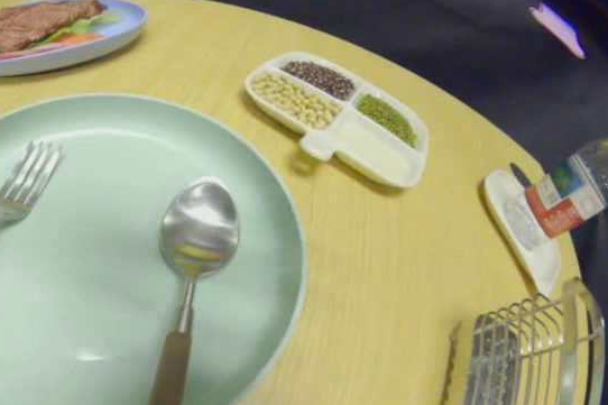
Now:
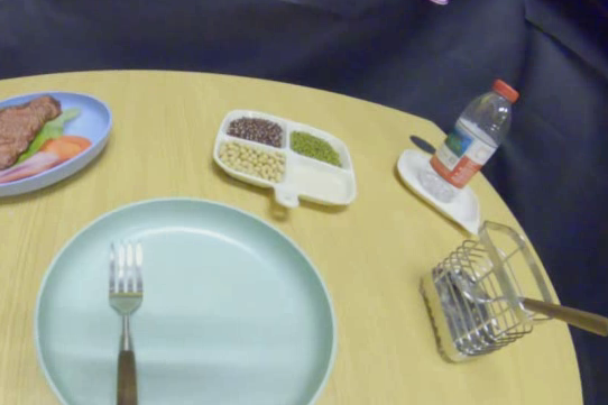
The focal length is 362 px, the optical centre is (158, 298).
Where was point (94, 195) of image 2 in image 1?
[80, 91]
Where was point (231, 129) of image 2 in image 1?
[287, 66]
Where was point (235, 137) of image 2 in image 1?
[286, 73]
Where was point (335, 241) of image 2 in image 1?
[364, 227]
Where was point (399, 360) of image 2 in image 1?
out of view
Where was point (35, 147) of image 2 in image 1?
[50, 38]
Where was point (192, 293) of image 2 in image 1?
[112, 219]
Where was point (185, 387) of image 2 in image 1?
[30, 338]
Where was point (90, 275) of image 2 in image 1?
[10, 159]
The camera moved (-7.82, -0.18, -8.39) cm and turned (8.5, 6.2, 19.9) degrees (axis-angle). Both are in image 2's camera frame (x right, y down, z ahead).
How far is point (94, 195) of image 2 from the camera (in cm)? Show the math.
Same point in image 1: (80, 91)
Lens distortion: too large to triangulate
Estimated depth ≈ 32.6 cm
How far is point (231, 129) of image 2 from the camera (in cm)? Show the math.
Same point in image 1: (287, 66)
Lens distortion: too large to triangulate
Estimated depth ≈ 38.3 cm
